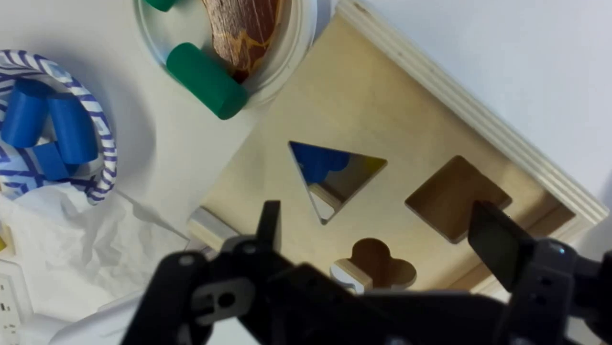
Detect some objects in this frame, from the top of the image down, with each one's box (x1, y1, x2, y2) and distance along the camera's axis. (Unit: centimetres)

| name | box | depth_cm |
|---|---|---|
| wooden shape sorter box | [202, 0, 608, 293] | 14.5 |
| brown wooden piece | [203, 0, 284, 83] | 26.2 |
| white round bowl | [133, 0, 317, 109] | 27.8 |
| blue patterned bowl | [0, 50, 117, 205] | 34.6 |
| blue cube block | [33, 142, 79, 181] | 33.9 |
| crumpled white tissue | [0, 184, 187, 321] | 37.6 |
| white power strip | [0, 260, 33, 345] | 47.0 |

